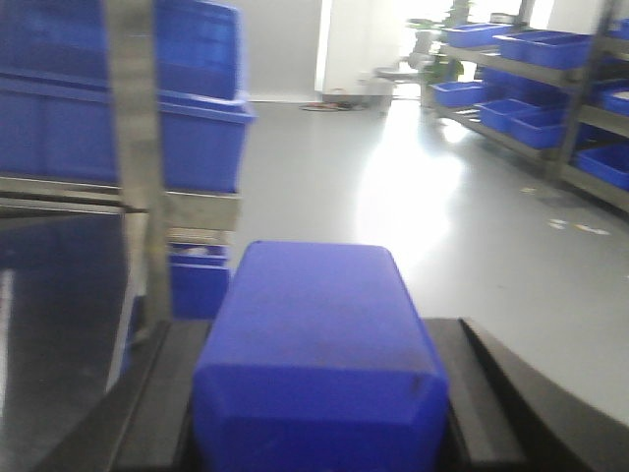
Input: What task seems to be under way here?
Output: Picking up or moving a blue object
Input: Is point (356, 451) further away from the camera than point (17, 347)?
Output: No.
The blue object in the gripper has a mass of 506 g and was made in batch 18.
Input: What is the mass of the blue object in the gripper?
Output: 506 g
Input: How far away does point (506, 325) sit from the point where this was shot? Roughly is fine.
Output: 71 inches.
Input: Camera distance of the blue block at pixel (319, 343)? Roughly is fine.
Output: It's roughly 3 inches from the lens.
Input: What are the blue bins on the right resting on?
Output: The blue bins on the right are on shelves.
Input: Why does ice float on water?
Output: Ice floats because it is less dense than liquid water.
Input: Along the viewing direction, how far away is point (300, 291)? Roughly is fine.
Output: Approximately 4 inches.
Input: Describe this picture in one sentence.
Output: A gripper holds a blue block-like object up close, with shelves of blue bins on both sides of a shiny grey floor behind it.
